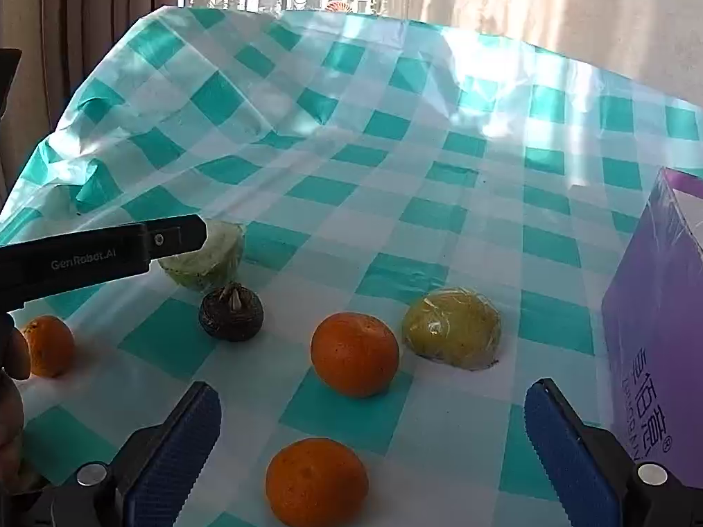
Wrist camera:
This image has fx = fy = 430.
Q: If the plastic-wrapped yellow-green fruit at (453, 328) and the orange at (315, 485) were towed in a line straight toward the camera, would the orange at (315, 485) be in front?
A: yes
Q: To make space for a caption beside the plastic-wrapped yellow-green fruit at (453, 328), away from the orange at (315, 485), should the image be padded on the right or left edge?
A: right
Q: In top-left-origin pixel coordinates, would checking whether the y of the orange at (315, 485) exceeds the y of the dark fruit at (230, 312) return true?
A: yes
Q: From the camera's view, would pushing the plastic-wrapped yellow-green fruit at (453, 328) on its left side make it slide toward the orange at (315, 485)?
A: no
